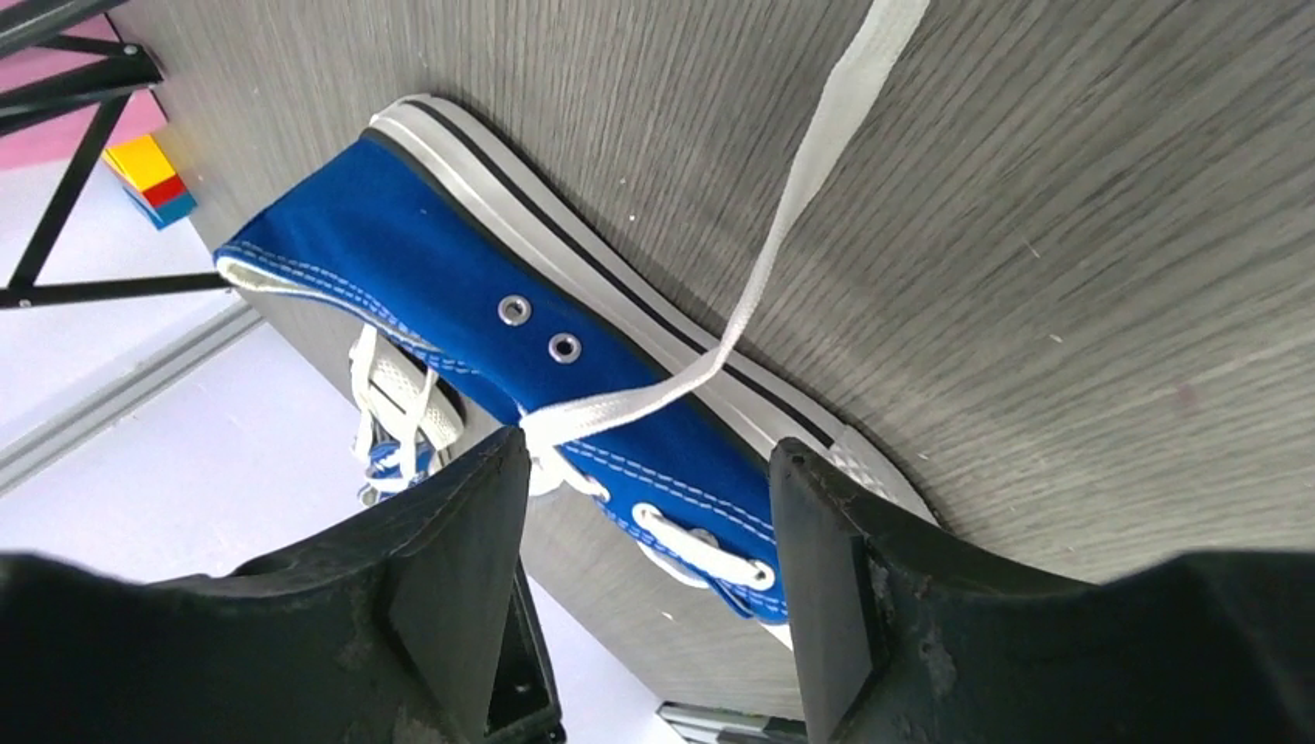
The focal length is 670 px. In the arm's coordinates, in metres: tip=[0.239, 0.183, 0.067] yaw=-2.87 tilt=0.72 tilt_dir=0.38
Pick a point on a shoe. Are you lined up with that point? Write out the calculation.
Shoe: at (403, 272)
Where the gripper would land, going straight down: (788, 311)
Gap right in the picture ≈ -0.086 m
Gap up in the picture ≈ -0.001 m
Picture right, in the arm's axes = (cos(yaw), sin(yaw)) = (cos(-2.87), sin(-2.87)) = (-0.963, -0.268)
Picture up, in the arm's axes = (-sin(yaw), cos(yaw)) = (0.268, -0.963)
Move = gap right × picture right + gap up × picture up = -0.086 × (-0.963, -0.268) + (-0.001) × (0.268, -0.963) = (0.083, 0.024) m
Target = tip + move = (0.239, 0.183) + (0.083, 0.024) = (0.322, 0.207) m
Distance to move = √(0.083² + 0.024²) = 0.086 m
Lined up (within 0.02 m)? 0.086 ≥ 0.02, so no
